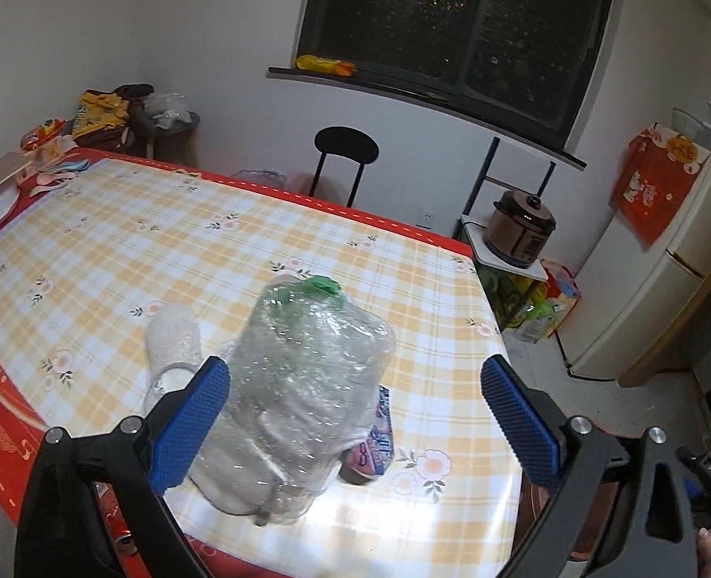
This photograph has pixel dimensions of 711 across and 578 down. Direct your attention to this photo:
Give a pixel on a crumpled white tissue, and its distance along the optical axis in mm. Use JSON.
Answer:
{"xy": [174, 343], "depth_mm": 292}

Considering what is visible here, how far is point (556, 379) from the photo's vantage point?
1.371 meters

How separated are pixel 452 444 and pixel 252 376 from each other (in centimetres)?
24.2

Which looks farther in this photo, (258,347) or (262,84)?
(262,84)

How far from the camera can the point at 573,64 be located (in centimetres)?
99.3

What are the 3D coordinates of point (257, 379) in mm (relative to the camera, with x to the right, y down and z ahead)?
(-70, 65, 211)

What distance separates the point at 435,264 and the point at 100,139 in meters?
1.201

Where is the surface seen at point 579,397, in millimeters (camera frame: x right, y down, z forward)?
(1191, 600, 1300)

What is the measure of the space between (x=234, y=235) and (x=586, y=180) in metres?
1.678

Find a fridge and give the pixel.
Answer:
(663, 277)

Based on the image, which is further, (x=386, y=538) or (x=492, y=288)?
(x=492, y=288)

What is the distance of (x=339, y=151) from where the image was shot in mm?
1075

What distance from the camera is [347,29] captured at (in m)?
1.040

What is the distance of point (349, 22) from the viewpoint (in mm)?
1016

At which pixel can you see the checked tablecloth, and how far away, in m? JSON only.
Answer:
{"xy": [151, 250], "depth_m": 0.454}

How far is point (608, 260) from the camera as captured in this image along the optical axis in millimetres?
1249

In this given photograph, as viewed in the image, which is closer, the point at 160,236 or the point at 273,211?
the point at 160,236

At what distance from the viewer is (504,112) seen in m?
1.240

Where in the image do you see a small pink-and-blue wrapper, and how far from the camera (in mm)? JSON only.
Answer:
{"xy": [374, 451], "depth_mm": 282}

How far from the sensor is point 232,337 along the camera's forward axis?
38.2 centimetres

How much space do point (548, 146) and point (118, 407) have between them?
1.734 m

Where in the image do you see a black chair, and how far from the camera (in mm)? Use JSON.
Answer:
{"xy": [346, 149], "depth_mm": 1060}

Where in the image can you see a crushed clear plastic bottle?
(299, 384)
